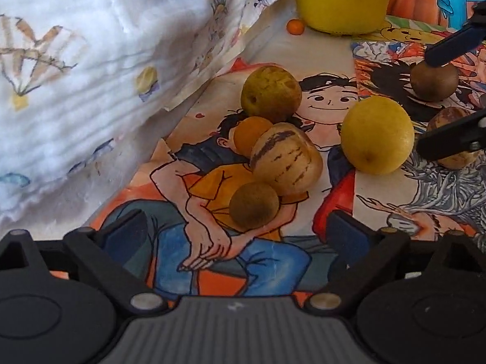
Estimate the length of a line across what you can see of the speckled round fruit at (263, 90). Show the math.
Actual span ≈ 5.2 cm
Opposite edges: (243, 85), (300, 102)
Span in pixels = sqrt((300 - 243)^2 + (102 - 85)^2) = 59 px
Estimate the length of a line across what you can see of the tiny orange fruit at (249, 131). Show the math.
Actual span ≈ 3.1 cm
Opposite edges: (237, 150), (260, 117)
Span in pixels = sqrt((260 - 237)^2 + (150 - 117)^2) = 40 px
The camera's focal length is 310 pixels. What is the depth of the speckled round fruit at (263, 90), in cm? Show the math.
Depth = focal length * actual span / span in pixels = 310 * 5.2 / 59 = 27.3 cm
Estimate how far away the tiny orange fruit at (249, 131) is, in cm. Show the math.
Depth = focal length * actual span / span in pixels = 310 * 3.1 / 40 = 24.0 cm
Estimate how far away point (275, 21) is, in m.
0.539
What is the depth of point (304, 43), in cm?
49.8
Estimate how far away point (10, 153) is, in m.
0.087
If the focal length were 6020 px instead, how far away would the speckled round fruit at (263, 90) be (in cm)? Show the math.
Depth = focal length * actual span / span in pixels = 6020 * 5.2 / 59 = 530.6 cm
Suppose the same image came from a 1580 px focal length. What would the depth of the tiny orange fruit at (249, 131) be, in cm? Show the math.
Depth = focal length * actual span / span in pixels = 1580 * 3.1 / 40 = 122.5 cm
